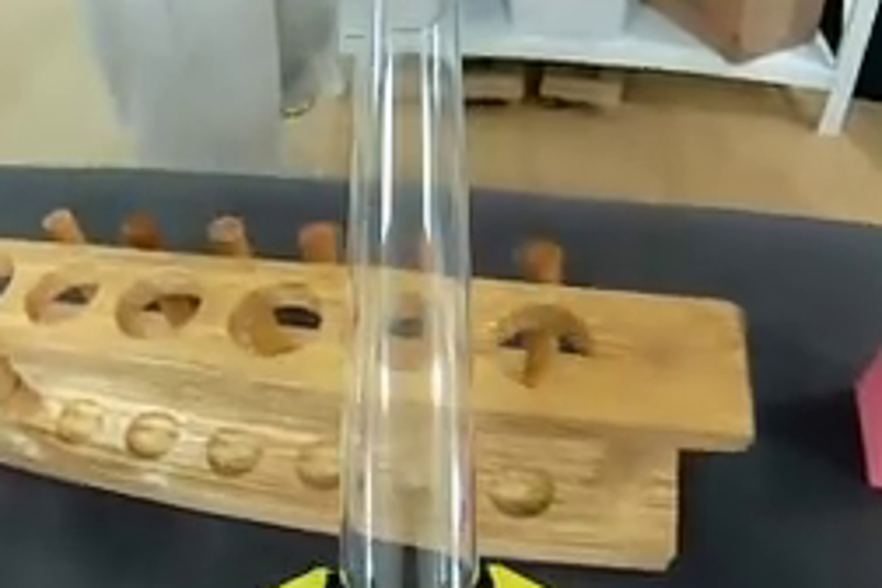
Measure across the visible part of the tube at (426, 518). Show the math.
Real span ≈ 1.9 cm
Opposite edges: (344, 518), (474, 518)
Span in pixels = 474 - 344 = 130 px
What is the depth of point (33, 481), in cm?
23.1
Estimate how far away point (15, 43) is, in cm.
203.9
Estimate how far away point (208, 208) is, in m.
0.311
